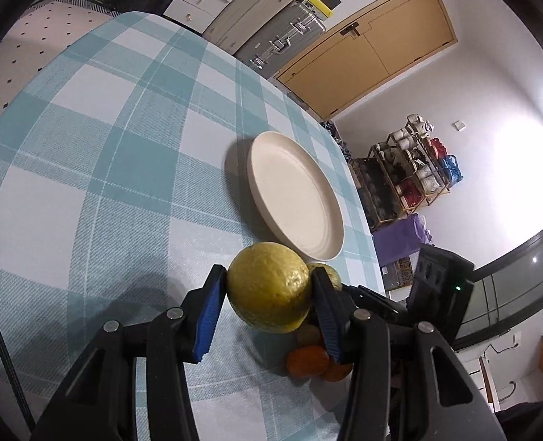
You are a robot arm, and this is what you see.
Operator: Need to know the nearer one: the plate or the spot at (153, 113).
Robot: spot at (153, 113)
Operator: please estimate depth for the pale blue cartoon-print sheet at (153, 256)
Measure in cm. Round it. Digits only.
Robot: can't see any pale blue cartoon-print sheet
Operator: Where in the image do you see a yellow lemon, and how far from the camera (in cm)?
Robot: (267, 286), 10 cm
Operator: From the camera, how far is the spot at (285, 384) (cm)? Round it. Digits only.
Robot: 17
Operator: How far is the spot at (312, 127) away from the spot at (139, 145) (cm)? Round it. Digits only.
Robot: 48
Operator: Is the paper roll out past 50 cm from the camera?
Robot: can't see any paper roll
